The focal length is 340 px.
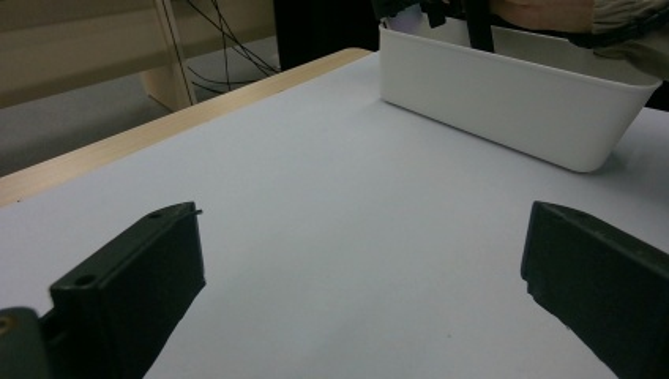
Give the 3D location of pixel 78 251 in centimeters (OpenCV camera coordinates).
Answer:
(-20.1, 4.9, 26.6)

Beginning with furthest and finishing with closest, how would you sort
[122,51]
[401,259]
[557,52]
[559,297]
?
[122,51] → [557,52] → [401,259] → [559,297]

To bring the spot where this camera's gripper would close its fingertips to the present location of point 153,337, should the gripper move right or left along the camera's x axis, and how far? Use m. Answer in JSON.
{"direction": "left", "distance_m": 0.047}

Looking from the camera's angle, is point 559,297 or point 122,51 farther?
point 122,51

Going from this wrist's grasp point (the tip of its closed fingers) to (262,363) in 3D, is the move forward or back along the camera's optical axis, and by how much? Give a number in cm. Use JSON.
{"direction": "forward", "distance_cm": 8.9}

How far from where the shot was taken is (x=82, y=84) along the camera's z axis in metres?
1.359

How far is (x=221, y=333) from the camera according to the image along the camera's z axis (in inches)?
8.52

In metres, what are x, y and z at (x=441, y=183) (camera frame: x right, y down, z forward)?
(0.103, -0.006, 0.333)

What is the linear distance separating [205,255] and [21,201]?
0.643 feet

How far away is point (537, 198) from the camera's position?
1.035ft

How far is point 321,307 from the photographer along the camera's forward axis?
0.232 metres

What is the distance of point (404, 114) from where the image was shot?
44.2 centimetres

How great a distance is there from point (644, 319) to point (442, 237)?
0.713 feet

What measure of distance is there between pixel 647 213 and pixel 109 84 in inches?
102.91

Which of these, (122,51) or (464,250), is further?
(122,51)

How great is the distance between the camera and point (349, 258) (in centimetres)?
26.4

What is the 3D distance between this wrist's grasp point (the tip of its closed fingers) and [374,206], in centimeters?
19.8

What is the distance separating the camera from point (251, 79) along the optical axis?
206.3 centimetres

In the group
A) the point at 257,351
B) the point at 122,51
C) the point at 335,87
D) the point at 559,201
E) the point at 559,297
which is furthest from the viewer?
the point at 122,51

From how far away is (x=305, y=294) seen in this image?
23.9 centimetres

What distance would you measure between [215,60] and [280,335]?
2.347 meters

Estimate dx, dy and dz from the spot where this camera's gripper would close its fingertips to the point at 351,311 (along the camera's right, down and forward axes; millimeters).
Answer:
(1, 74, 116)

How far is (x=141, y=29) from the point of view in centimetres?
141.6

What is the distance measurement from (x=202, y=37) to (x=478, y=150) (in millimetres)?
1574

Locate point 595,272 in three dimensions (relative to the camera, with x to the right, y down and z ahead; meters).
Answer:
(0.058, 0.018, 0.075)

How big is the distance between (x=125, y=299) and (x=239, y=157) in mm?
319

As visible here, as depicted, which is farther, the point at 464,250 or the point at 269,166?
the point at 269,166
